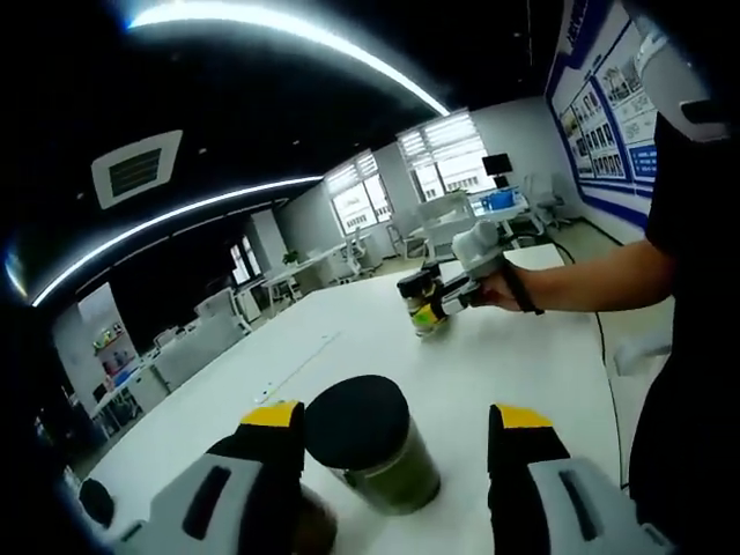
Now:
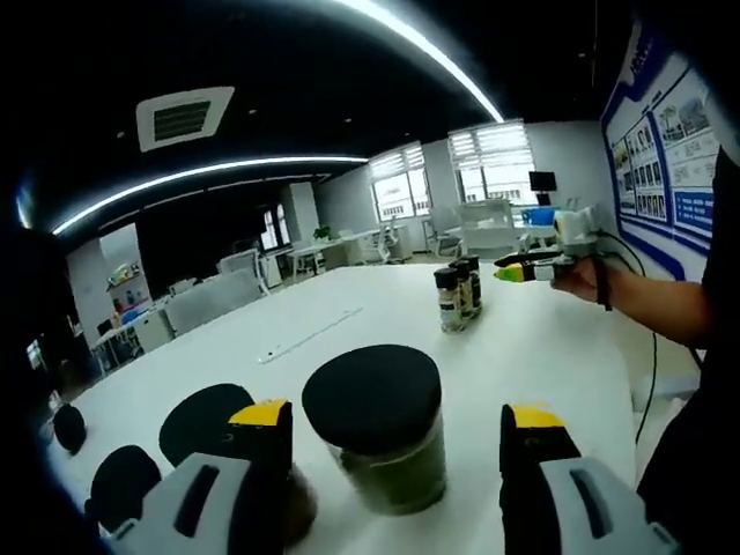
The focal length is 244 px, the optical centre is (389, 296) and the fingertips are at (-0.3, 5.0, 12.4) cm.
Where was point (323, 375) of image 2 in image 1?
[314, 410]
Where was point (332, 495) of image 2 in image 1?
[347, 511]
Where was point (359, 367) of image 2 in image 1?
[342, 398]
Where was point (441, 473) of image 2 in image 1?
[431, 473]
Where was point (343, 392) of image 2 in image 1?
[333, 422]
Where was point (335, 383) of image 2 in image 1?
[326, 415]
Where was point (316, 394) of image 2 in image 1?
[312, 428]
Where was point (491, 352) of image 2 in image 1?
[466, 348]
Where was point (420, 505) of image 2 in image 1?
[418, 504]
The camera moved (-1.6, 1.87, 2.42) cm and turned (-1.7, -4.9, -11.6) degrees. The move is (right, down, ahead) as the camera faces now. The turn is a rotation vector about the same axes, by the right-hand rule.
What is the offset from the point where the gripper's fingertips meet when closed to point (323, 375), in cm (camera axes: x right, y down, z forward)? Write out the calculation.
Same point in image 1: (314, 410)
Lens distortion: too large to triangulate
Depth ~ 14.9 cm
Right of the camera ~ -4.3 cm
Down from the camera ~ 5.1 cm
Offset = (right, down, depth) - fingertips = (-4.3, 5.1, 14.9) - (-0.3, 5.0, 12.4) = (-4.0, 0.1, 2.5) cm
Between the fingers? no
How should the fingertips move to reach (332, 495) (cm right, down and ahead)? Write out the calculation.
Same point in image 1: (347, 511)
Lens distortion: too large to triangulate
Depth ~ 16.0 cm
Right of the camera ~ -5.2 cm
Down from the camera ~ 17.8 cm
Offset = (right, down, depth) - fingertips = (-5.2, 17.8, 16.0) - (-0.3, 5.0, 12.4) = (-4.9, 12.8, 3.6) cm
Between the fingers? no
